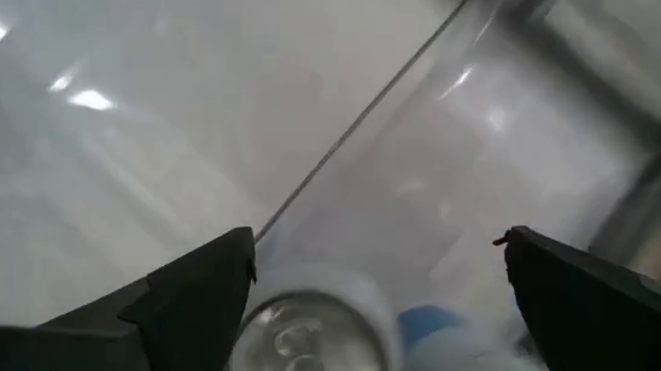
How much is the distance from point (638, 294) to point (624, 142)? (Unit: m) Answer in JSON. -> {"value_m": 0.271}
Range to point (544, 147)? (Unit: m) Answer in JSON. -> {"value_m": 0.274}
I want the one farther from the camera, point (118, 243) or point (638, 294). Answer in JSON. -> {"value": "point (118, 243)"}
